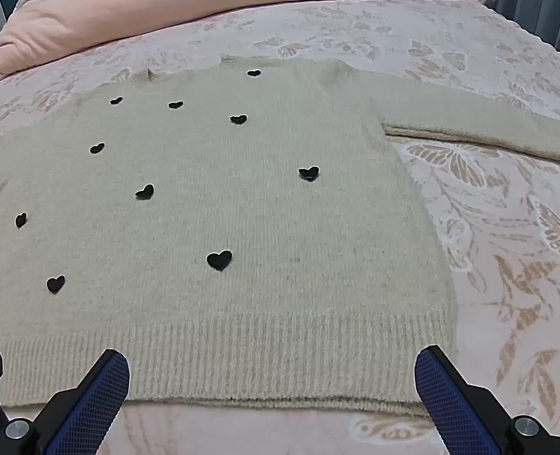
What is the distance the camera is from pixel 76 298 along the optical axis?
265 millimetres

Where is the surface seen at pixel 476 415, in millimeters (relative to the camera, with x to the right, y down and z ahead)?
(51, 47, 72)

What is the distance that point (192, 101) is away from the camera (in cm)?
47.8

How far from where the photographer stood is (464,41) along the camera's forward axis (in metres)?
0.706

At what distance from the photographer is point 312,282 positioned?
0.266m

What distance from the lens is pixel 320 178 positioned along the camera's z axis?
13.53 inches

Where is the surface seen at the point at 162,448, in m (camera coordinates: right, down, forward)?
(-0.077, 0.143, 0.191)

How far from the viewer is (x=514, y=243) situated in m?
0.292

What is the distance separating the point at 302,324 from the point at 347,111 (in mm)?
296

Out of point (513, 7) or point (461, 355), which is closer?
point (461, 355)

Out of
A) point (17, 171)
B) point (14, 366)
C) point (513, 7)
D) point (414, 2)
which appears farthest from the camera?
point (513, 7)

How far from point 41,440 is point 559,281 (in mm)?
377

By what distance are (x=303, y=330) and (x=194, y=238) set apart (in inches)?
4.93

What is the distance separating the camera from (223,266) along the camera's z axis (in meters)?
0.278

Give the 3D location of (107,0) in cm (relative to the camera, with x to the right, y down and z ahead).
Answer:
(-45.3, -62.0, 73.3)

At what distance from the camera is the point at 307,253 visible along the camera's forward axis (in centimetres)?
28.3

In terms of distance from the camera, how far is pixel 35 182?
38.2cm

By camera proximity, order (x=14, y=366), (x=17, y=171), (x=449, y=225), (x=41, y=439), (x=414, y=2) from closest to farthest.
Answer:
1. (x=41, y=439)
2. (x=14, y=366)
3. (x=449, y=225)
4. (x=17, y=171)
5. (x=414, y=2)

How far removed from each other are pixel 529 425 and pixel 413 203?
0.265m

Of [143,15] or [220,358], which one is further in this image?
[143,15]

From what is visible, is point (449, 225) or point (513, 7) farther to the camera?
point (513, 7)

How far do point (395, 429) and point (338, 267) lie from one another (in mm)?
130

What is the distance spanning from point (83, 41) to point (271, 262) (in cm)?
89.6
